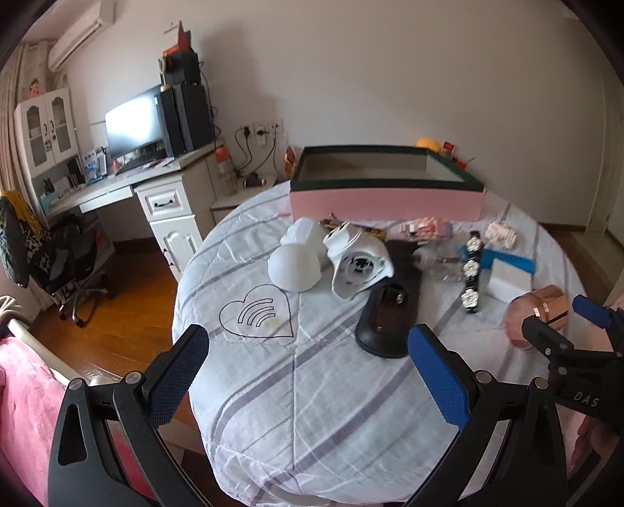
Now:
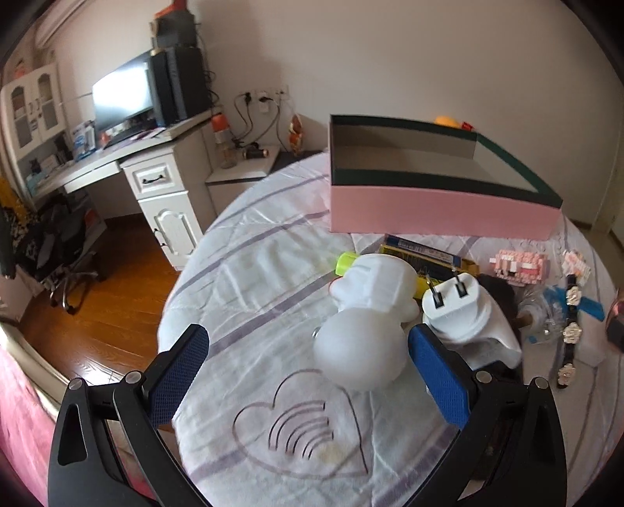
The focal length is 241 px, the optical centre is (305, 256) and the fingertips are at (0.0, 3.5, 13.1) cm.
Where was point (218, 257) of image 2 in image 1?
[220, 239]
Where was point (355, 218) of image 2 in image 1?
[309, 212]
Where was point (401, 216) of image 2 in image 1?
[346, 209]
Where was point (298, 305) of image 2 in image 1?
[265, 257]
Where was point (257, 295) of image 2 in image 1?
[242, 254]
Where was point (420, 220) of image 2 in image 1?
[362, 212]
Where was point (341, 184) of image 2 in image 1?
[297, 190]
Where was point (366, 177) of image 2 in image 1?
[317, 184]
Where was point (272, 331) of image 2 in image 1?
[249, 269]
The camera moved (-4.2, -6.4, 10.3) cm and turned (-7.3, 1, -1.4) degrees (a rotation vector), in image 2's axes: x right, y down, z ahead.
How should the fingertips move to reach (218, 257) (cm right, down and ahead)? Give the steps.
Match in image 1: (220, 239)
Lens distortion: small
Without the rotation = (220, 239) rotated by (7.3, -1, 1.4) degrees = (214, 205)
Shift in y = 205 - 257 = -52 px
Pixels from centre = 205 - 256 = -51 px
Depth = (focal length * move down - pixels from centre * move ahead) / shift = (241 * (-6.4) - (-51) * 10.3) / (-52) = (-1542.4 - (-525.3)) / (-52) = -1017.1 / (-52) = 19.6 cm
Right of the camera: about -7.4 cm
Down from the camera: about 0.1 cm
From the fingertips = (right, down, depth) - fingertips = (-7.4, 0.1, 19.6) - (0.0, 3.5, 13.1) = (-7.4, -3.4, 6.5) cm
Between the fingers? no
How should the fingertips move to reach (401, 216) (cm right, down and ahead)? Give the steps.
Match in image 1: (346, 209)
Lens distortion: too large to triangulate
Depth by eye: about 18.9 cm
Right of the camera: about 8.0 cm
Down from the camera: about -3.4 cm
From the fingertips = (right, down, depth) - fingertips = (8.0, -3.4, 18.9) - (0.0, 3.5, 13.1) = (8.0, -6.9, 5.8) cm
Between the fingers? no
